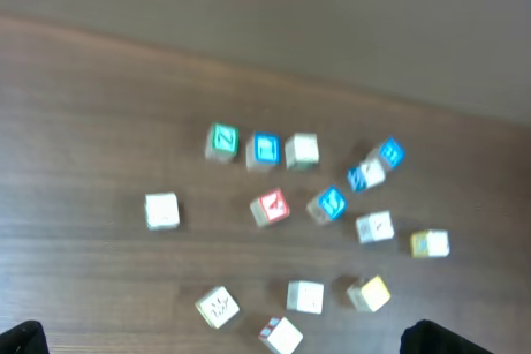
I need the actual distance from the whitish cube at [215, 306] to the blue-faced cube at [326, 206], not the on-screen one. 17.4 centimetres
Tell me if the whitish cube at [215, 306] is wider than 2 centimetres. True or false? true
The yellowish cube at [370, 294] — how wide is it in reality? 4.1 centimetres
Please check if the blue-faced cube at [326, 206]'s width goes beyond 2 centimetres. True or false? true
What distance separates the whitish cube at [215, 306] from the camera? 37.8 centimetres
